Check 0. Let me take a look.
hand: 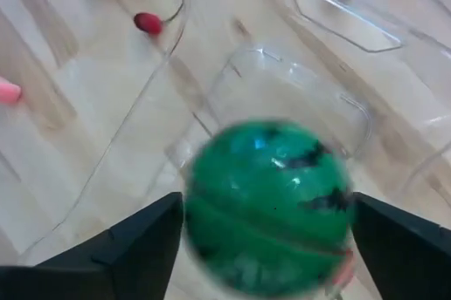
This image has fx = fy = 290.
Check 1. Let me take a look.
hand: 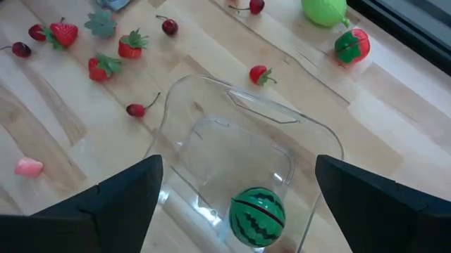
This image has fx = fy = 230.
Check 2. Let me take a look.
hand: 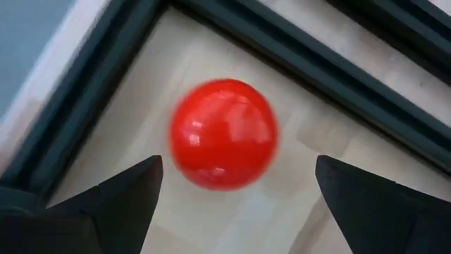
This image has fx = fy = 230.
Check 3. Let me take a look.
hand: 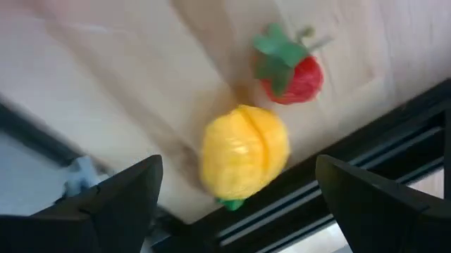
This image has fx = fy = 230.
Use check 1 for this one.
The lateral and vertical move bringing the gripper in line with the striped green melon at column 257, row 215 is 2.2 cm right and 11.0 cm down.
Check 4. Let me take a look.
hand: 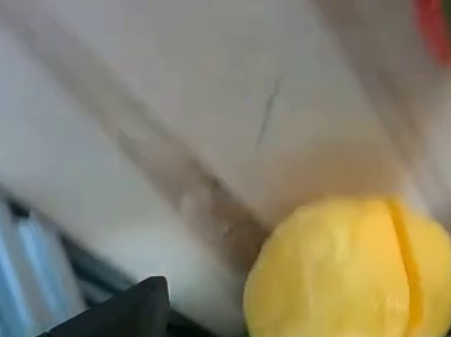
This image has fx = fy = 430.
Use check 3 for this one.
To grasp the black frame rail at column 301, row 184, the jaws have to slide right.
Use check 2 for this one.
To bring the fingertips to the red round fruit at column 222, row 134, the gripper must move 1.2 cm left, 1.1 cm up and 1.0 cm forward.
